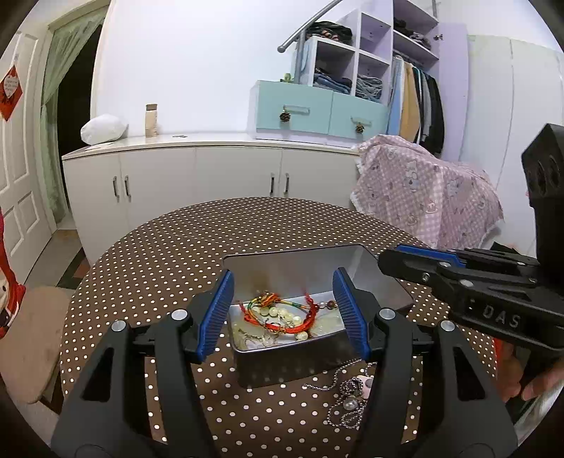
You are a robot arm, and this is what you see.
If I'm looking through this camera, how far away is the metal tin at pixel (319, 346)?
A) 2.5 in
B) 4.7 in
B) 4.7 in
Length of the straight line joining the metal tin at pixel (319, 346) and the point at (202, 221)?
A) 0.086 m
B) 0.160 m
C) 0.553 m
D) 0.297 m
D) 0.297 m
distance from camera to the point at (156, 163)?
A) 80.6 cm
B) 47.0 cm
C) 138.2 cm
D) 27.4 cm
A) 80.6 cm
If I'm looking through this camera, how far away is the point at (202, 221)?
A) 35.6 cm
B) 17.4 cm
A) 35.6 cm
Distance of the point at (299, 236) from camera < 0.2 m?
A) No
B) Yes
A) No
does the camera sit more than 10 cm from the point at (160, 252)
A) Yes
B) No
A) Yes
